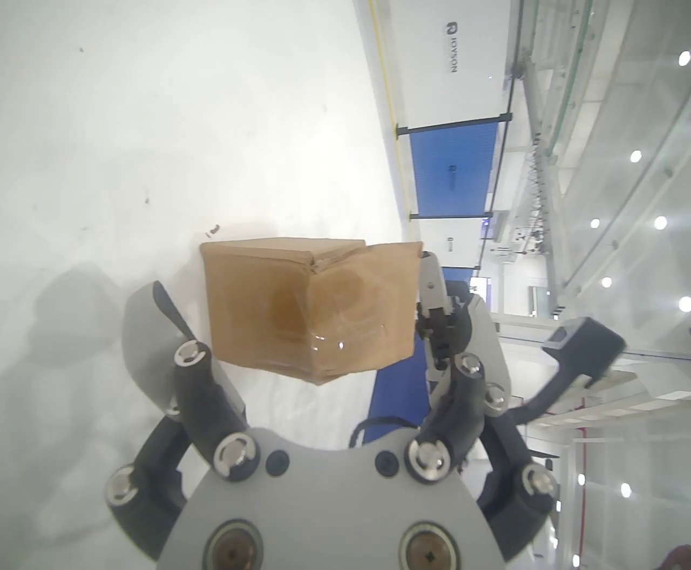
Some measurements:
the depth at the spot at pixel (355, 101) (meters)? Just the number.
0.355
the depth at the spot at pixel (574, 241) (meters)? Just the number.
5.467
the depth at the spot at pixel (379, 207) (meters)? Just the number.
0.510
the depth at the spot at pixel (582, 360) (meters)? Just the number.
0.177
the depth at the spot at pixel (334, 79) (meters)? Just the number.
0.293
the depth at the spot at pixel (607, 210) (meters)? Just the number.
4.671
